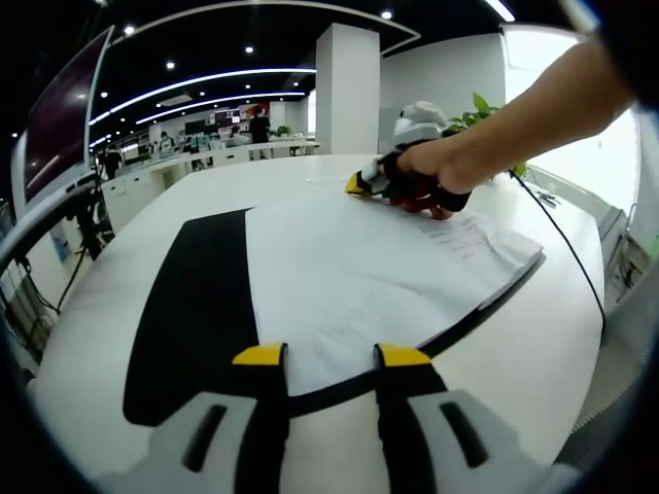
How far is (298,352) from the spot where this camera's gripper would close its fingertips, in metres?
0.024

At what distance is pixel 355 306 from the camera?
0.151m

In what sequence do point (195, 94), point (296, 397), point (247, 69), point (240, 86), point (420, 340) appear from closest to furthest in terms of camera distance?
point (296, 397), point (420, 340), point (247, 69), point (195, 94), point (240, 86)

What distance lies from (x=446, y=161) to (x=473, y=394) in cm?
21.2

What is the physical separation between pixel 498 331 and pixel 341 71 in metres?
3.069

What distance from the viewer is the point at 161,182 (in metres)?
1.911

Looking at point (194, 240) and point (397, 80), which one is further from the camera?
point (397, 80)

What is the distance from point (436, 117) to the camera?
224 mm

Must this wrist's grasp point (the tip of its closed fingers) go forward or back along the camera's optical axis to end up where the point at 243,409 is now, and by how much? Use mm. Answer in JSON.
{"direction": "back", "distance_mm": 64}

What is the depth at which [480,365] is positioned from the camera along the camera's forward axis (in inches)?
3.98

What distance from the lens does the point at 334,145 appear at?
2628mm

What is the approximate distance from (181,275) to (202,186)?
1.484 feet

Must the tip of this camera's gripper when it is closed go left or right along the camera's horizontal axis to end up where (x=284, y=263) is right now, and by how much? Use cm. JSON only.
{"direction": "left", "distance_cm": 4.8}

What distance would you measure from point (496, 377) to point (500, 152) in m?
0.187

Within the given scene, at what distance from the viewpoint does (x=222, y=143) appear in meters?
2.676

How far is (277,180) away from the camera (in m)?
0.517

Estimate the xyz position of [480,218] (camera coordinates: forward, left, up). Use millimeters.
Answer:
(284, -236, 45)

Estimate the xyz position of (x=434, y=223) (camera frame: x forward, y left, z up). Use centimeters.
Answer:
(26.3, -13.5, 3.0)

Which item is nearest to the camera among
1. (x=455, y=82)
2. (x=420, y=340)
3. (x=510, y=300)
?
(x=420, y=340)

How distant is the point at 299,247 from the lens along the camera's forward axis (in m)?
0.224

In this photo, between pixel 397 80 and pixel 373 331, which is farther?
pixel 397 80

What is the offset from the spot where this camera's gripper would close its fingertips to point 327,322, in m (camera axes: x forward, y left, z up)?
(0.024, 0.006, 0.008)

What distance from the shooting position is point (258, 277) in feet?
0.599

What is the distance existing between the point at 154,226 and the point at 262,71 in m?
5.288

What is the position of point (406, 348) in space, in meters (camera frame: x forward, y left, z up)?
(0.101, -0.039, -0.054)

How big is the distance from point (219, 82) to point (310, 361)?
6.674 m

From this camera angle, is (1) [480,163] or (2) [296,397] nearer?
(2) [296,397]
